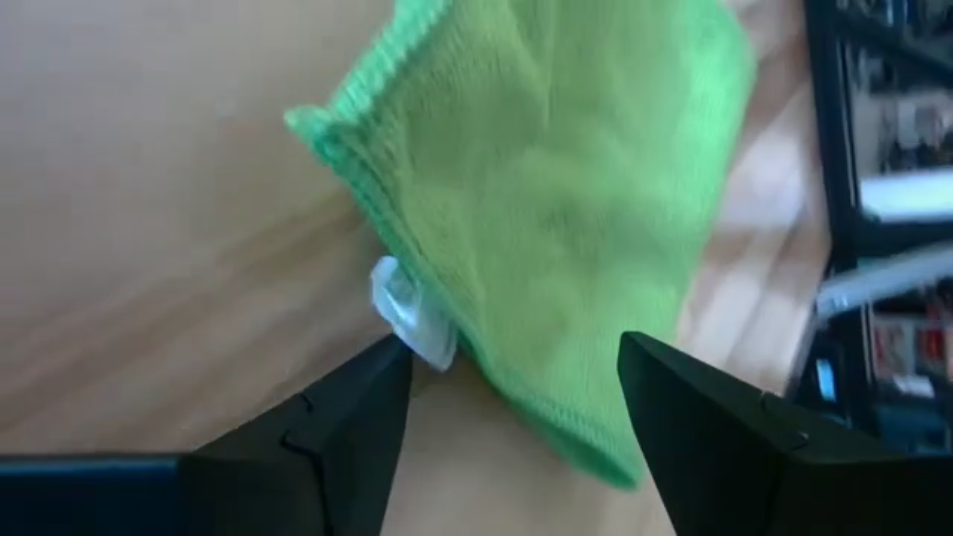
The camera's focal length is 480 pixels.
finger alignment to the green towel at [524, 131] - 0.00m to the right / 0.05m up.
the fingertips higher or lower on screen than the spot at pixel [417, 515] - Higher.
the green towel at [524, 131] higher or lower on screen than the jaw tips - Higher.
